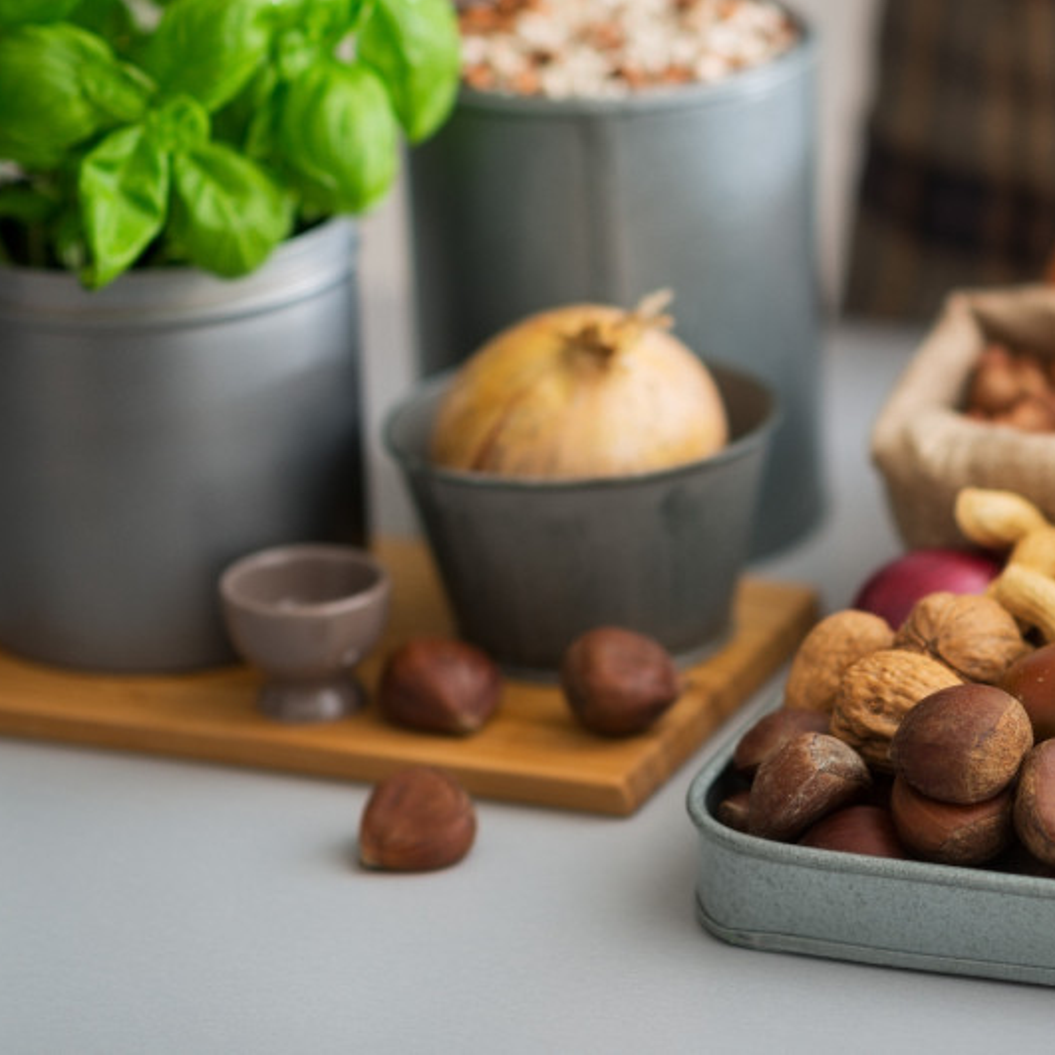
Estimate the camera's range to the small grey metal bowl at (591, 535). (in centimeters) 107.3 centimeters
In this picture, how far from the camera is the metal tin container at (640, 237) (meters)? 1.177 meters
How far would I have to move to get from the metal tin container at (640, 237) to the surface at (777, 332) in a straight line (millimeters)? 73 millimeters
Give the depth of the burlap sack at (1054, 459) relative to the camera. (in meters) 1.094 meters
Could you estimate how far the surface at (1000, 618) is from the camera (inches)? 39.7 inches
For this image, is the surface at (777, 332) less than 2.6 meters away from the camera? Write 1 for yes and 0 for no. 1
